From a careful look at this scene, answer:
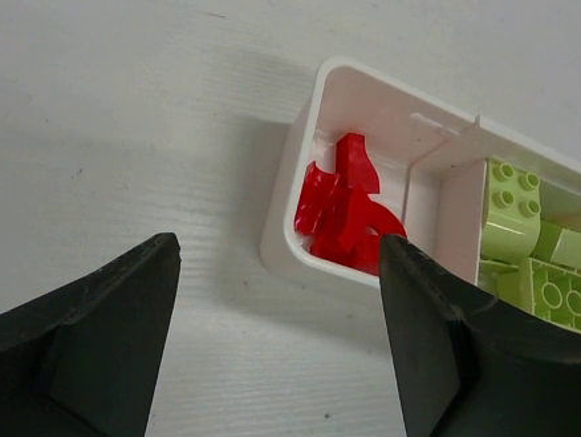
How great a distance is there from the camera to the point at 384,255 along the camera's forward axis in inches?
5.73

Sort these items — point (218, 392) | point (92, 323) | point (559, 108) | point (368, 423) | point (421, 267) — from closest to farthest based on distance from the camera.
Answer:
point (92, 323)
point (421, 267)
point (218, 392)
point (368, 423)
point (559, 108)

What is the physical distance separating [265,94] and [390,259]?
173 millimetres

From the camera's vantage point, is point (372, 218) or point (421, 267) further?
point (372, 218)

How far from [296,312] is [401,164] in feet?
0.350

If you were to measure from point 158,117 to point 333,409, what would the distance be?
0.546 ft

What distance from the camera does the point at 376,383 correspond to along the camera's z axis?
10.51 inches

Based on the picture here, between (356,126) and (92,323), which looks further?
(356,126)

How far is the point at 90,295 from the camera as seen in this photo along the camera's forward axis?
0.322 ft

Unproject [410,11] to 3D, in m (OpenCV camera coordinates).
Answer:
(0.081, -0.139, 0.338)

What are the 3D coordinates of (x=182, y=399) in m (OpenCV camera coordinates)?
(-0.047, 0.078, 0.232)

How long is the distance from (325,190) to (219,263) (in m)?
0.064

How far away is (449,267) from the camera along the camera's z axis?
0.276 m

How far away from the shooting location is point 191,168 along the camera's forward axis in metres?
0.257

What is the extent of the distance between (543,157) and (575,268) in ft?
0.221

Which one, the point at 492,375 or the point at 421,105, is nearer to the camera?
the point at 492,375

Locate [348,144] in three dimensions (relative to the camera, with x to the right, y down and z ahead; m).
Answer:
(0.031, -0.040, 0.274)

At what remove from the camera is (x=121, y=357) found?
104 millimetres

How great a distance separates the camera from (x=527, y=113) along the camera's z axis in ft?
1.171

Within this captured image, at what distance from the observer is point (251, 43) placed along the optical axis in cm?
28.7

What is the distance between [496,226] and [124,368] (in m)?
0.209

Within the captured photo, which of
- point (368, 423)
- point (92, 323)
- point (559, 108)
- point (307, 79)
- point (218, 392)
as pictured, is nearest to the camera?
point (92, 323)

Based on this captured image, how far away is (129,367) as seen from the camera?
0.359 ft
